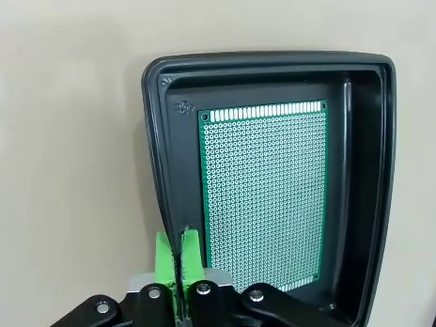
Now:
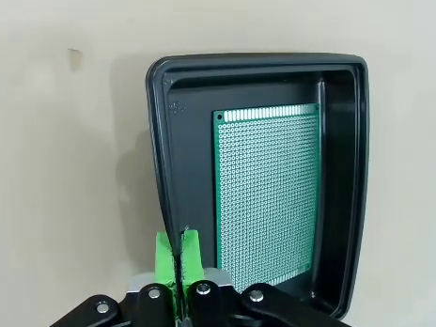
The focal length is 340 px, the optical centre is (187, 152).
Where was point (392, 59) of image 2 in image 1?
hidden
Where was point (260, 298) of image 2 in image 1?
on the gripper
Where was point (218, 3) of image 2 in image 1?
out of view
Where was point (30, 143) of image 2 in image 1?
out of view
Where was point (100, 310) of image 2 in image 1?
on the gripper
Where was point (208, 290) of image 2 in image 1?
on the gripper
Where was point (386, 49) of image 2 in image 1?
[134, 58]
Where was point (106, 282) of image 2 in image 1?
out of view
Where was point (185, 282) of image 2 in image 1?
on the gripper
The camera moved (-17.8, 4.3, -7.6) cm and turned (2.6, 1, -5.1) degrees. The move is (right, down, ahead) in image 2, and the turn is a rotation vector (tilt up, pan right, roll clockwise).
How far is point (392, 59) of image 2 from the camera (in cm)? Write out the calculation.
Match in image 1: hidden, so can't triangulate
Estimated depth ≈ 22.9 cm
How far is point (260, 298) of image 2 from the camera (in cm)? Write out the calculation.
Match in image 1: it moves with the camera, so can't triangulate
Estimated depth ≈ 9.8 cm
